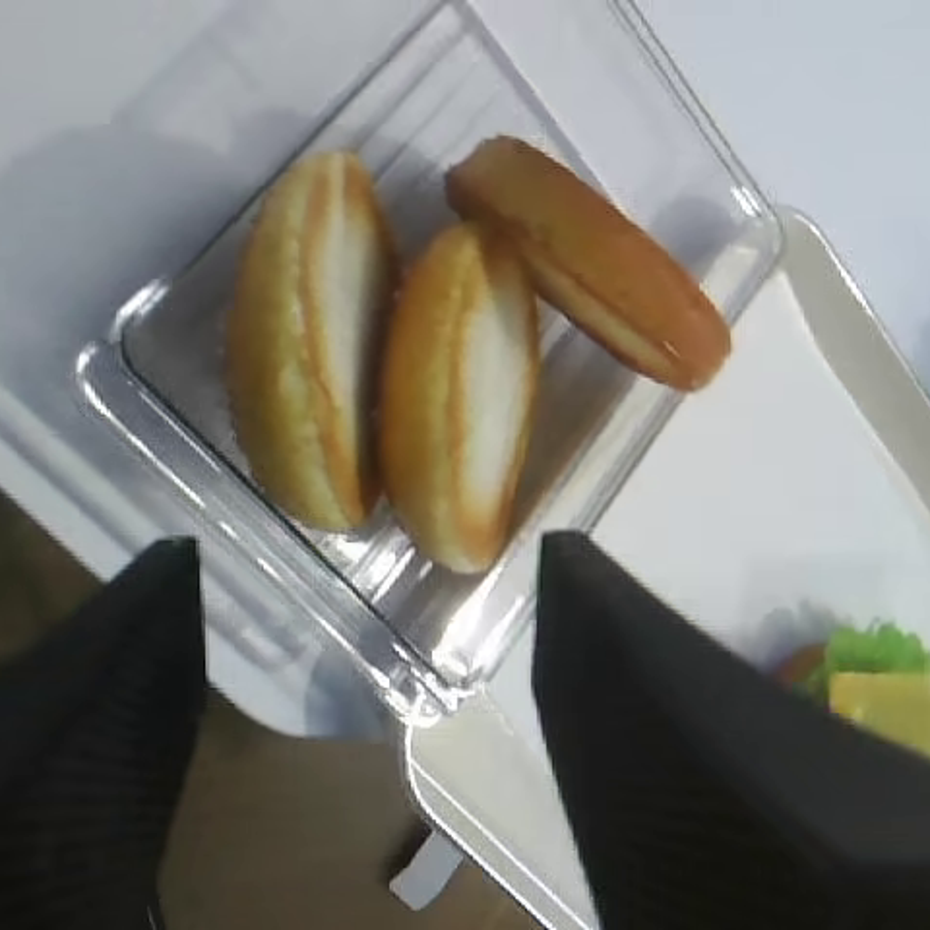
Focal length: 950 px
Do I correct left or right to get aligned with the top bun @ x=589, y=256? To reach the top bun @ x=589, y=256, the hand has to go right.
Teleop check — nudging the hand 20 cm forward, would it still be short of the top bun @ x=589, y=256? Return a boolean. false
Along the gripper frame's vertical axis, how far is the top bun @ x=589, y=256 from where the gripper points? The TCP, moving up or down in the end effector's frame to center on the top bun @ x=589, y=256, needs to go 2.3 cm up.
